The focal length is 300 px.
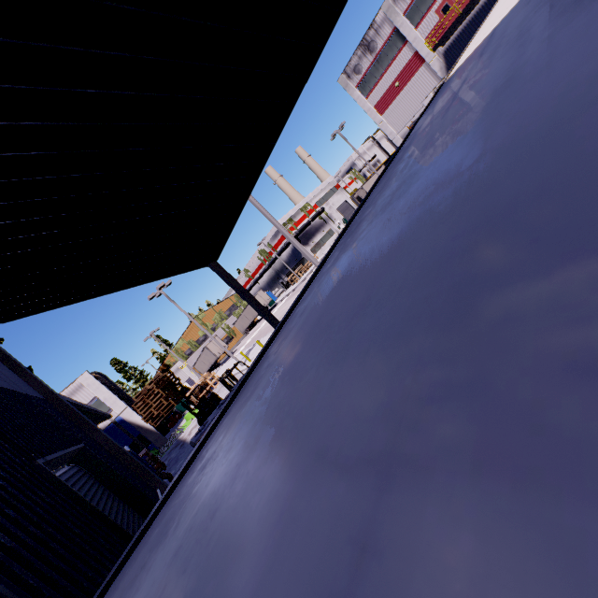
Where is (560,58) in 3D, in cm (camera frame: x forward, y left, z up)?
(105, -92, 84)

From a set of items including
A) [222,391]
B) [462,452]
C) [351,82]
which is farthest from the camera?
[351,82]

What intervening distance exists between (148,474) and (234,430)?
8158 millimetres

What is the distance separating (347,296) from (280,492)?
0.75 meters

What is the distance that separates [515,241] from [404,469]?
0.46 m

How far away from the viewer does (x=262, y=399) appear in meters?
1.21

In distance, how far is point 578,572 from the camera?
228 millimetres

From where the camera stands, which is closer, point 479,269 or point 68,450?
point 479,269

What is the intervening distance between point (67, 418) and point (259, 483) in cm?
857

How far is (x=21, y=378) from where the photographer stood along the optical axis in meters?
7.05

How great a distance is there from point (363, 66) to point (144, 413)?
4176 cm

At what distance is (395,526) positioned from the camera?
1.23ft

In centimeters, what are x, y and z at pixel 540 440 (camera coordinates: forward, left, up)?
(31, -25, -15)

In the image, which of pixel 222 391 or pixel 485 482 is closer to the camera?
pixel 485 482

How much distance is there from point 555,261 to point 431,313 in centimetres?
23

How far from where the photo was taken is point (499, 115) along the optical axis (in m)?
1.18

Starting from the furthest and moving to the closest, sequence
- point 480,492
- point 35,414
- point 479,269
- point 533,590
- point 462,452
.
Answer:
point 35,414 > point 479,269 > point 462,452 > point 480,492 > point 533,590

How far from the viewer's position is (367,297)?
39.7 inches

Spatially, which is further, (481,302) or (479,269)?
(479,269)

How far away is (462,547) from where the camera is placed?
0.99ft

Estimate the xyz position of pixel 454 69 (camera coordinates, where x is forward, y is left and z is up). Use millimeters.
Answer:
(4859, -2528, 3728)

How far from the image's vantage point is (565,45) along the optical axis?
110 cm

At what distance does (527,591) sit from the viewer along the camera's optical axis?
243 millimetres
